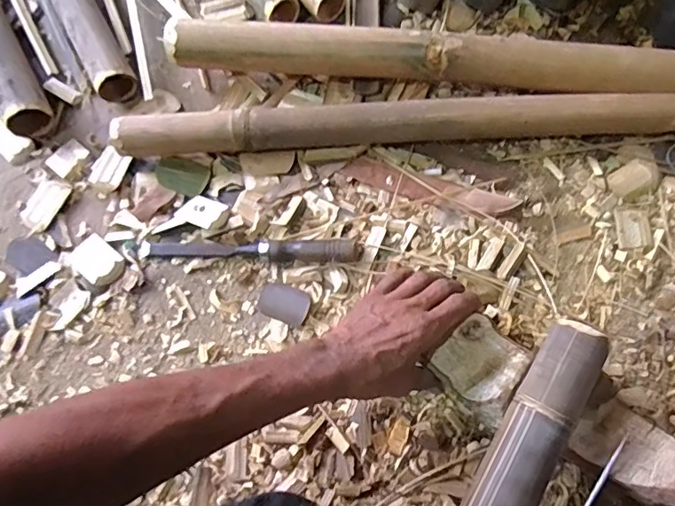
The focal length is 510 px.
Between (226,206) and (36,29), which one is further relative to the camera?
(36,29)

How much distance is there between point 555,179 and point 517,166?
1.93 inches

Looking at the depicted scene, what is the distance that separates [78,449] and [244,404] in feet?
0.354

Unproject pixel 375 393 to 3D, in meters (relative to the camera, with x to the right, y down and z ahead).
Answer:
(0.035, 0.124, 0.446)

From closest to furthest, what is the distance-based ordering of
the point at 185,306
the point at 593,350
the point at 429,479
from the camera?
the point at 593,350, the point at 429,479, the point at 185,306

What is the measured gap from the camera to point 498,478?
0.411 metres

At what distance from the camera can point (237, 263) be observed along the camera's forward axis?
0.593 metres

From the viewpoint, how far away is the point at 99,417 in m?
0.336

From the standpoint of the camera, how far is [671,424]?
494mm

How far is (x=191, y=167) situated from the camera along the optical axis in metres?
0.633

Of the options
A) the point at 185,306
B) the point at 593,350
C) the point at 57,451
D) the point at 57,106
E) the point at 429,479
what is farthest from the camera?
the point at 57,106

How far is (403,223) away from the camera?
1.925ft

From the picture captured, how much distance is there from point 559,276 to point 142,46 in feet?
1.949

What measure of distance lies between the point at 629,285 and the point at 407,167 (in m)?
0.291

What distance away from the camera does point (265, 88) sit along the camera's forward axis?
0.663 meters

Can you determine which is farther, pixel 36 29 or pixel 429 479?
pixel 36 29

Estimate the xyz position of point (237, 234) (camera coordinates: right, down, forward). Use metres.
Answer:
(-0.110, -0.021, 0.593)

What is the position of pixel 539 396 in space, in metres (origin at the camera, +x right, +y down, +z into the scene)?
(0.179, 0.127, 0.428)

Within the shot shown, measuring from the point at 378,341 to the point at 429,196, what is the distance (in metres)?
0.216

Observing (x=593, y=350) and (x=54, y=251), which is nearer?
(x=593, y=350)

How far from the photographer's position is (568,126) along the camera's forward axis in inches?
22.49

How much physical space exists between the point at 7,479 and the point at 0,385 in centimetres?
32.3

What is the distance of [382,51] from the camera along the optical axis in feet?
1.952
